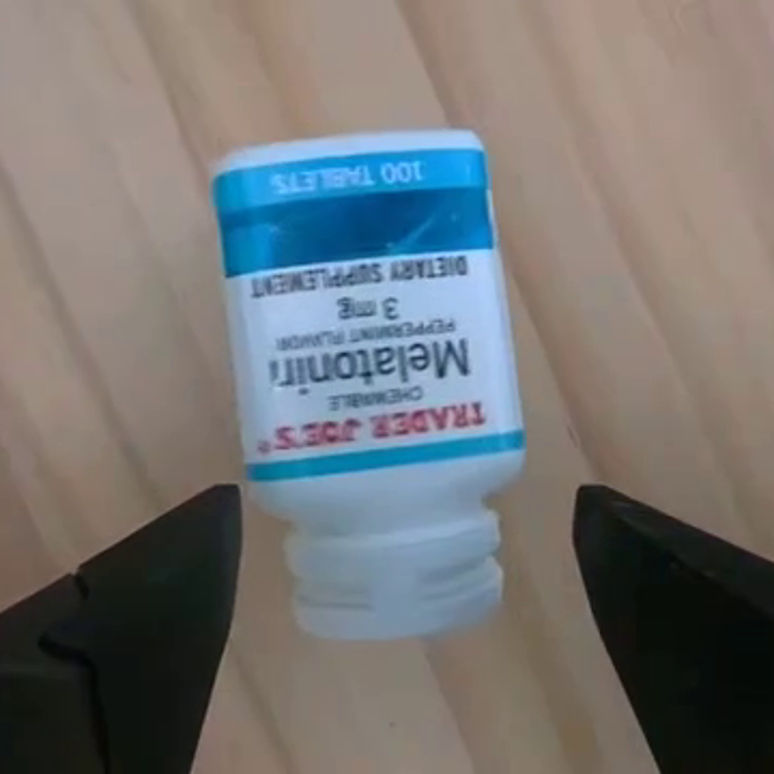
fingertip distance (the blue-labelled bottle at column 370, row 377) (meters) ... 0.025
